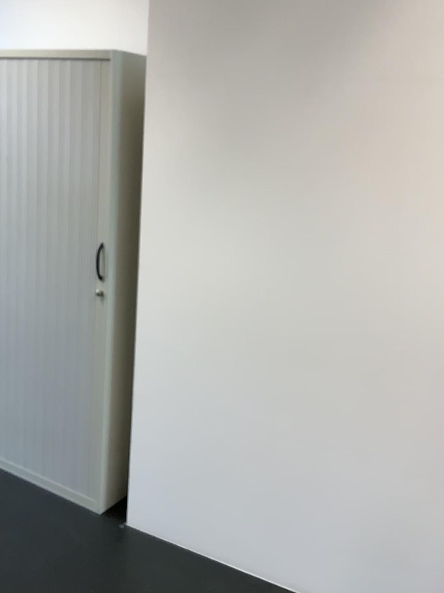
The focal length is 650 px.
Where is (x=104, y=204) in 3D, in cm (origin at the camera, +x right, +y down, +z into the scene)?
(-46, -36, 255)

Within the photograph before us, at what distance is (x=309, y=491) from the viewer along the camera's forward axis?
7.78 feet

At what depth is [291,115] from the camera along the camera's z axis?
2.13 m

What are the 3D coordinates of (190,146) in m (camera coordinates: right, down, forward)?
(-0.12, -0.54, 2.33)

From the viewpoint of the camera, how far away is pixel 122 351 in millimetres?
2674

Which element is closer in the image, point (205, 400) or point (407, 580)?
point (407, 580)

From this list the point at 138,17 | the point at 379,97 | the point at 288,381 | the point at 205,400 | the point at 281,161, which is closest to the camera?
the point at 379,97

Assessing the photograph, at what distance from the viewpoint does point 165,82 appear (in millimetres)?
2332

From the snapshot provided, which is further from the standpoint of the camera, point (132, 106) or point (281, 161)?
point (132, 106)

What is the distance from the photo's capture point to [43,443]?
298 cm

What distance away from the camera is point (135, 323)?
260cm

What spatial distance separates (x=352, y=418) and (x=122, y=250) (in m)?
1.07

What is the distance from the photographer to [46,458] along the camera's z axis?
9.80ft

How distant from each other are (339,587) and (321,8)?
197cm

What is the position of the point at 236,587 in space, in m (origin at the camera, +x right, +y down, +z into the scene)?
(0.05, 1.05, 2.44)

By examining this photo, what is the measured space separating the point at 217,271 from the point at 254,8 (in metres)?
0.91

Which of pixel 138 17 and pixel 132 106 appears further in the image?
pixel 138 17

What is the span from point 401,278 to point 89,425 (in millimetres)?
1473

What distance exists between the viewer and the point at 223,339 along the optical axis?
95.4 inches

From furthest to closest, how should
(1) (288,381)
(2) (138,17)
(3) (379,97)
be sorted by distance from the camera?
1. (2) (138,17)
2. (1) (288,381)
3. (3) (379,97)

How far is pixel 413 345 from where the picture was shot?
6.86 feet

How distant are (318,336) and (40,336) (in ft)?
4.24

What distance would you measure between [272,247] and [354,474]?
0.82 m
